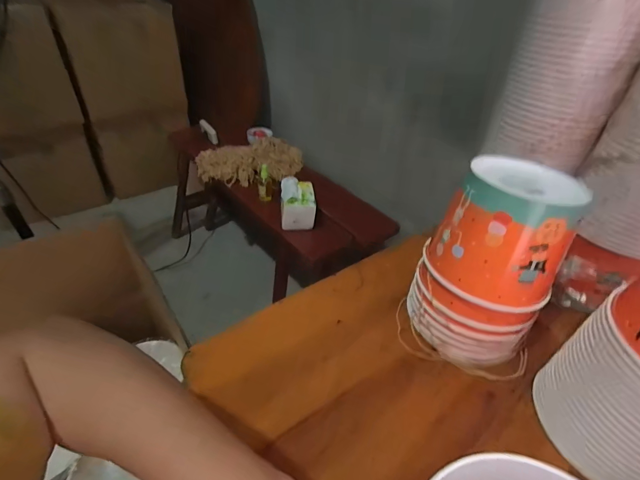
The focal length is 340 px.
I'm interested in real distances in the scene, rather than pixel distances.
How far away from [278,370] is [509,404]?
0.295 metres

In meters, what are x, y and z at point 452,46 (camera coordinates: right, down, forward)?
(0.403, -0.588, 1.045)

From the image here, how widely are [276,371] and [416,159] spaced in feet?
2.916

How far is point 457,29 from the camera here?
102.8cm

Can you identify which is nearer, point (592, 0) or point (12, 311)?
point (592, 0)

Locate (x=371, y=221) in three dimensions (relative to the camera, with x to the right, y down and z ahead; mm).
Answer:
(163, -59, 1096)

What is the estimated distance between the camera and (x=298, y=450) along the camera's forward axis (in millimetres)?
377

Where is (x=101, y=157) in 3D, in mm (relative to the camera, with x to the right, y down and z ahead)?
(-1081, -410, 1705)

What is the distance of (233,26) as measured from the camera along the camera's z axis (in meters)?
1.521

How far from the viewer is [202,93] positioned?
5.284ft

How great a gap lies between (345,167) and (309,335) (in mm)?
746

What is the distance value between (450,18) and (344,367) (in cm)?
105.8

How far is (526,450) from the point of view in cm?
39.1

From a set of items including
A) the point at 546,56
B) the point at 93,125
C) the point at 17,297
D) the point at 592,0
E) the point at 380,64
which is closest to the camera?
the point at 592,0

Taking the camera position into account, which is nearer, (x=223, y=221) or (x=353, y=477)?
(x=353, y=477)

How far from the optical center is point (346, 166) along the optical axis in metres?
1.128

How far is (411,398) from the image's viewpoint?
1.414 ft

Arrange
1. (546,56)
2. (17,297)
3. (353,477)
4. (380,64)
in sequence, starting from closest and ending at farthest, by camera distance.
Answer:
1. (353,477)
2. (546,56)
3. (17,297)
4. (380,64)

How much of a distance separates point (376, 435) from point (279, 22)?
1.532m

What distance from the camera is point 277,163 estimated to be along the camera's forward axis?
1.225m

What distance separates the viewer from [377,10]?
1003mm

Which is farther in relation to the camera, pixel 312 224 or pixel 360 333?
pixel 312 224

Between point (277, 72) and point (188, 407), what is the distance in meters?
1.546
